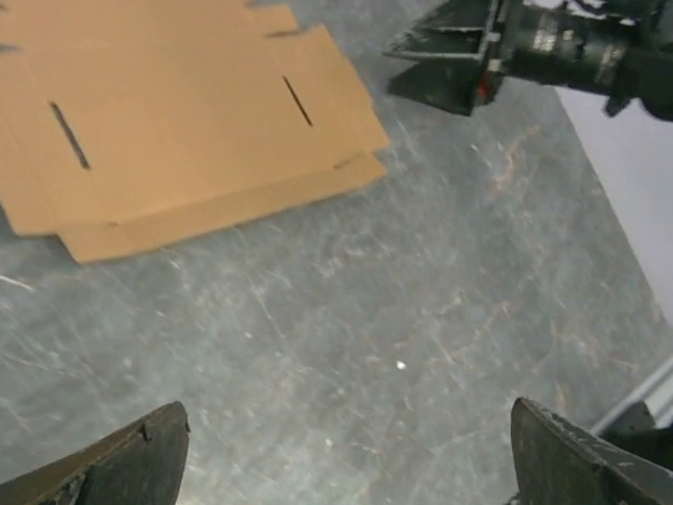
<question>Relative to the gripper, how far over to the left or right is the cardboard at column 146, row 114? (in mm) No need to be exact. Leave out the unit. Use signs: + is left.</question>
<answer>145</answer>
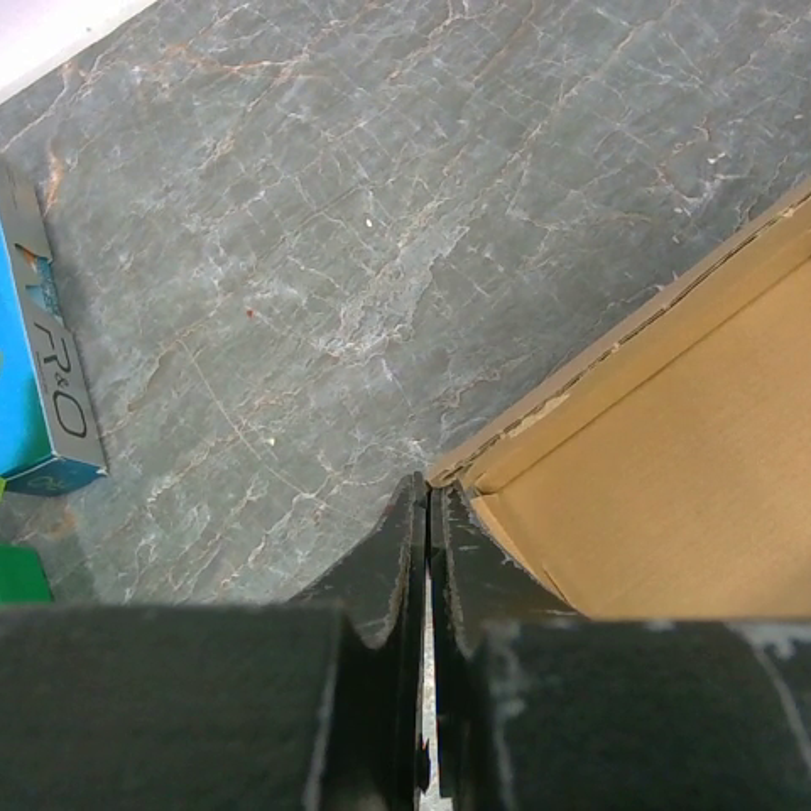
<question>Relative to the gripper, how far over to the left or right is the box at column 36, row 440? (in mm) No need to be exact. Leave out the unit. Positive means left.</question>
<answer>186</answer>
